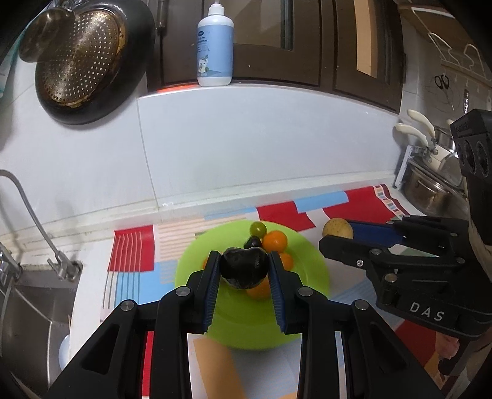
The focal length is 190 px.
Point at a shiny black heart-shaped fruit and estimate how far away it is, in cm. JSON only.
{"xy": [244, 270], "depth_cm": 10.5}
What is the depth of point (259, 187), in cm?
37.7
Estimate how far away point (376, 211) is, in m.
0.393
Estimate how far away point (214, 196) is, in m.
0.358
